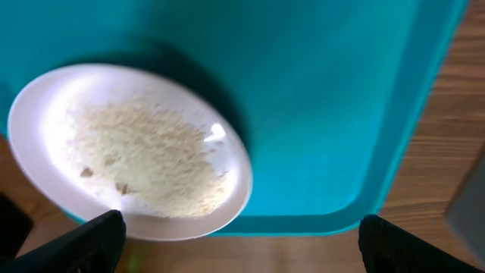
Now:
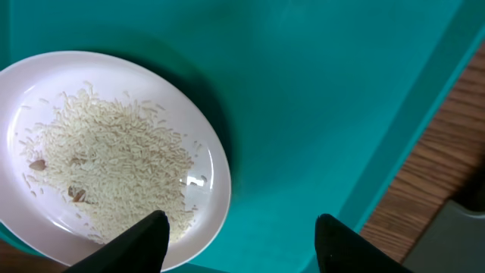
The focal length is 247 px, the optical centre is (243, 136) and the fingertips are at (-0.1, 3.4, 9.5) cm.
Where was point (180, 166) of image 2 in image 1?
[193, 139]
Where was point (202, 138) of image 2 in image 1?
[200, 108]
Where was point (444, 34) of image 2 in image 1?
out of view
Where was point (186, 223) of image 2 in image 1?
[223, 185]
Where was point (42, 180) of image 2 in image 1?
[95, 183]
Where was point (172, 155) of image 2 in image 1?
[181, 133]
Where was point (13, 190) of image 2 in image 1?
[80, 194]
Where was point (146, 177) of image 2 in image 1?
[167, 158]
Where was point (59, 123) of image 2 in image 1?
[80, 136]
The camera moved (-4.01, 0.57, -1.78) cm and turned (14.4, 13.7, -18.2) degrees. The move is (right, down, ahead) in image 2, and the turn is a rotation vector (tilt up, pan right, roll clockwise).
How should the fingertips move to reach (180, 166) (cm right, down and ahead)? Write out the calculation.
Same point in image 1: (193, 139)
Lens distortion: small
Without the rotation = (193, 139) rotated by (-14.4, -13.7, 18.2) degrees = (117, 177)
Disparity in x = 117 − 180 = -63 px
Pixels from centre = 117 − 243 = -126 px
Depth = (focal length × move right − pixels from centre × move ahead) ÷ disparity = (247 × (-4.01) − (-126) × (-1.78)) ÷ (-63) = (-990.47 − 224.28) ÷ (-63) = -1214.75 ÷ (-63) = 19.3 cm
Right of the camera = (x − centre x) × depth ÷ focal length = (180 − 243) × 19.3 ÷ 247 = -4.9 cm
Down from the camera = (y − centre y) × depth ÷ focal length = (166 − 136) × 19.3 ÷ 247 = 2.3 cm
From the fingertips = (right, down, depth) − fingertips = (-4.9, 2.3, 19.3) − (-0.1, 3.4, 9.5) = (-4.8, -1.1, 9.8) cm
Between the fingers? no
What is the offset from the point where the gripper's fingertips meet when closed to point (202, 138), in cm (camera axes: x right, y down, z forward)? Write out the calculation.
Same point in image 1: (200, 108)
Lens distortion: small
Without the rotation = (200, 108) rotated by (-14.4, -13.7, 18.2) degrees = (138, 147)
Disparity in x = 138 − 202 = -64 px
Pixels from centre = 138 − 243 = -105 px
Depth = (focal length × move right − pixels from centre × move ahead) ÷ disparity = (247 × (-4.01) − (-105) × (-1.78)) ÷ (-64) = (-990.47 − 186.9) ÷ (-64) = -1177.37 ÷ (-64) = 18.4 cm
Right of the camera = (x − centre x) × depth ÷ focal length = (202 − 243) × 18.4 ÷ 247 = -3.1 cm
Down from the camera = (y − centre y) × depth ÷ focal length = (138 − 136) × 18.4 ÷ 247 = 0.1 cm
From the fingertips = (right, down, depth) − fingertips = (-3.1, 0.1, 18.4) − (-0.1, 3.4, 9.5) = (-3.0, -3.3, 8.9) cm
Between the fingers? no
